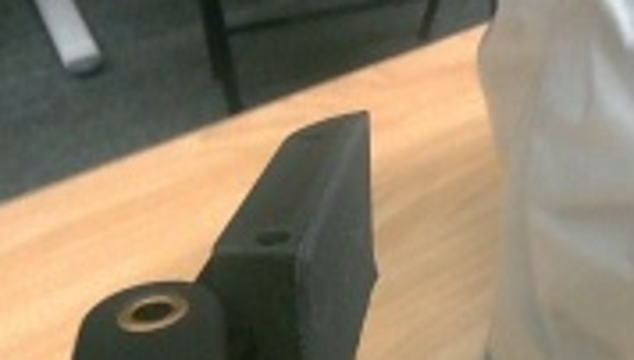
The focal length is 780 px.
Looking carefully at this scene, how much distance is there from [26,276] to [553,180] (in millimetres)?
323

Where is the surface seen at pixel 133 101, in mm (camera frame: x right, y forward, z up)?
(-326, 1512, 146)

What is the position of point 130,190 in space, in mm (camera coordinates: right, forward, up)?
(-102, 466, -6)

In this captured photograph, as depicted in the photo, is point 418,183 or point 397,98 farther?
point 397,98

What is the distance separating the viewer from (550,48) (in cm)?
17.8

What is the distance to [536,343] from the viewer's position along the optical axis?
209mm

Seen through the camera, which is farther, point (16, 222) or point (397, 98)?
point (397, 98)

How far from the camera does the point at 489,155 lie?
0.46 metres

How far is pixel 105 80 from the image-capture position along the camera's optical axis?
1.57 meters

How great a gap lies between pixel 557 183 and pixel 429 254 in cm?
23.5

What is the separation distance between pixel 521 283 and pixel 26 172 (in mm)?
1308

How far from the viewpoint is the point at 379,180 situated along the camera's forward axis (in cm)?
45.1

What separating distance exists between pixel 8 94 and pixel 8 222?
1.19 meters

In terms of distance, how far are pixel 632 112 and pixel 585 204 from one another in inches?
1.04

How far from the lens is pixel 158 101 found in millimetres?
1505

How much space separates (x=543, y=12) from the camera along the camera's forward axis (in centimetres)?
17.8

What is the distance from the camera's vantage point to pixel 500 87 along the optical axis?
9.29 inches

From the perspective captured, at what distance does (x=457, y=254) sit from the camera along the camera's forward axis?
0.41 meters

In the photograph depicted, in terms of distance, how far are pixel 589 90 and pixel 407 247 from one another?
25.6 centimetres

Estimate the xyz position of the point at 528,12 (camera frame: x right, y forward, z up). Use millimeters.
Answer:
(53, 186, 42)
